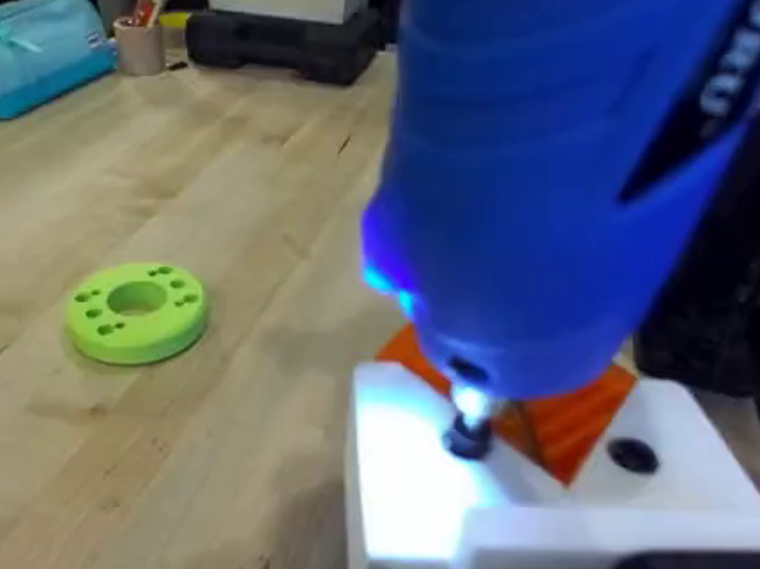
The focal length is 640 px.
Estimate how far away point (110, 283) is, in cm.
43.2
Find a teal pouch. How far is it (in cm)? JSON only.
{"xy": [20, 53], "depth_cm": 68.9}
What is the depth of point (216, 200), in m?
0.573
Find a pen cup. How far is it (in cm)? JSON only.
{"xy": [138, 41], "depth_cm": 80.2}
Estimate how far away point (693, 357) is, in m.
0.396
